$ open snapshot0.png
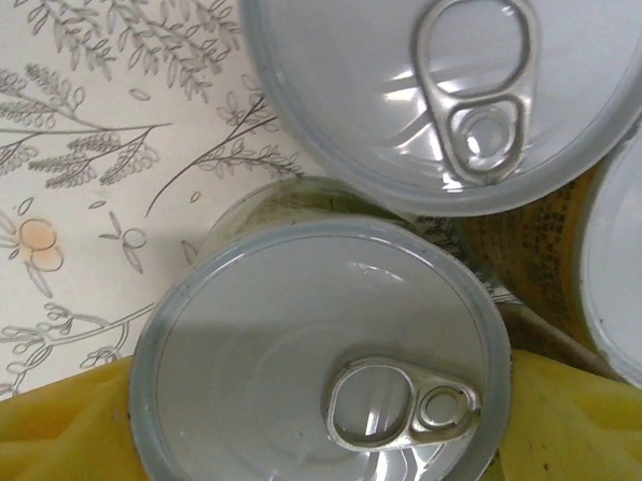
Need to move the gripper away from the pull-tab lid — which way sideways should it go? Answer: left
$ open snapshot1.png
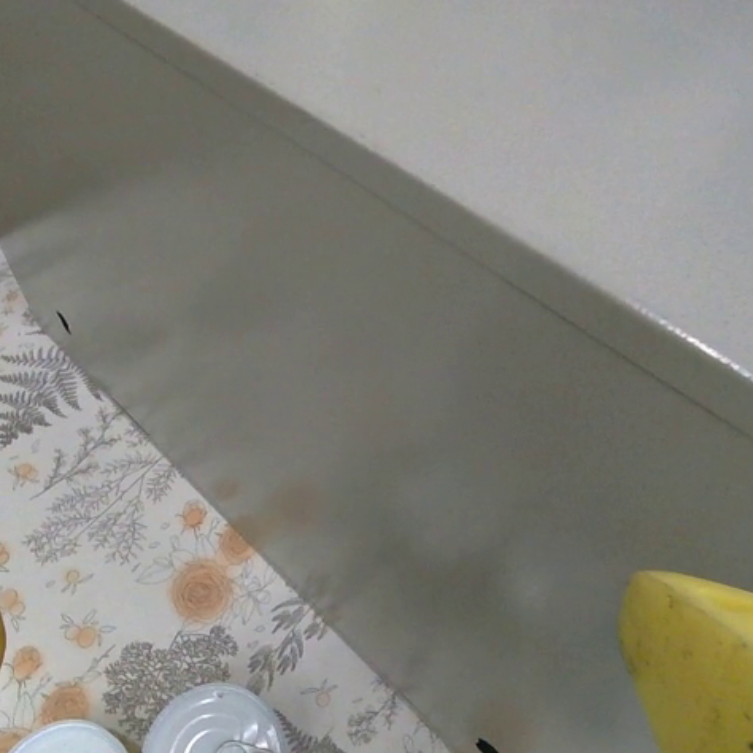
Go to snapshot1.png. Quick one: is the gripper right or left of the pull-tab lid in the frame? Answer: right
